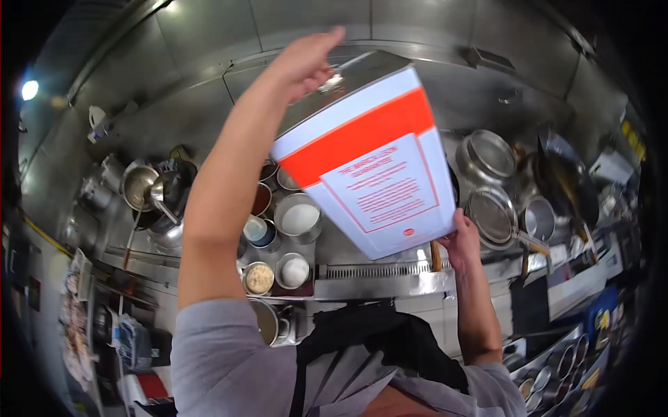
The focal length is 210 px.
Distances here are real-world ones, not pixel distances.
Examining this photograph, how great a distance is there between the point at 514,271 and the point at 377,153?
938 millimetres

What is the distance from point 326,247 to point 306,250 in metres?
0.089

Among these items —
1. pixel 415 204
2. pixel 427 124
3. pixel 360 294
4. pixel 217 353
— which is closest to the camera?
pixel 217 353

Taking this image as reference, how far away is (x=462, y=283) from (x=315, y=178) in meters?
0.353

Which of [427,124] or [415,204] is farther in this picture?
[415,204]

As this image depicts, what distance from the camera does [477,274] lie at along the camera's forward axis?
0.332 metres

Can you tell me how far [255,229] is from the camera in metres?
0.691

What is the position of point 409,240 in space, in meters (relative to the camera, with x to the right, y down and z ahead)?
(0.169, 0.061, 0.427)

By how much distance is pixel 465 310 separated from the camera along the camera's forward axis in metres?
0.335

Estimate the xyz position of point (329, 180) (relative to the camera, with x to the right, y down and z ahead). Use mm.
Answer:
(-1, -45, 312)

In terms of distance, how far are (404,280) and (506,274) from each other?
1.651ft

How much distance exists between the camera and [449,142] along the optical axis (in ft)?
3.668

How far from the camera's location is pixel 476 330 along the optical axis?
0.297m

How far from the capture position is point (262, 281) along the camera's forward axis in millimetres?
702

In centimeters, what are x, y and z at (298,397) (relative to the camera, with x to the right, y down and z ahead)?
(-2.8, 16.6, 13.4)

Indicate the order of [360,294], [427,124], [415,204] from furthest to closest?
[360,294] → [415,204] → [427,124]

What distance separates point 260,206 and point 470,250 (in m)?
0.699

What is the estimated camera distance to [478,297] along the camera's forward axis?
317 millimetres

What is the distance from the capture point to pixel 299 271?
2.382 feet

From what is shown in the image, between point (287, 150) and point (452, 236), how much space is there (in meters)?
0.393

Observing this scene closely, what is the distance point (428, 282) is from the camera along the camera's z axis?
0.837 meters

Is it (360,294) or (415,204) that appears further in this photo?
(360,294)
